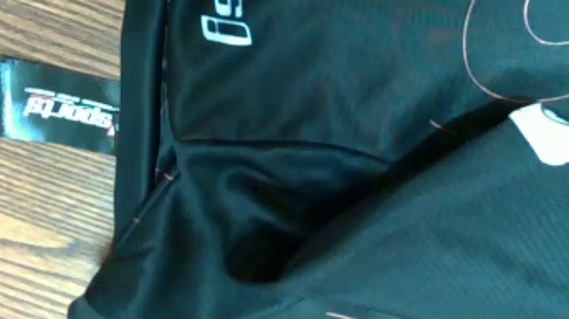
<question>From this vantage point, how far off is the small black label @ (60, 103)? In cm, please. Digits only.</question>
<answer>19.0</answer>
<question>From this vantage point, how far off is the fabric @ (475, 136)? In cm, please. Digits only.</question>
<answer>17.0</answer>
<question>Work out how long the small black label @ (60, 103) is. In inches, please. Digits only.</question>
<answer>1.7</answer>
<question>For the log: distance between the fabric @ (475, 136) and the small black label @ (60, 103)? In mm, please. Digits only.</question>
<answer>143</answer>
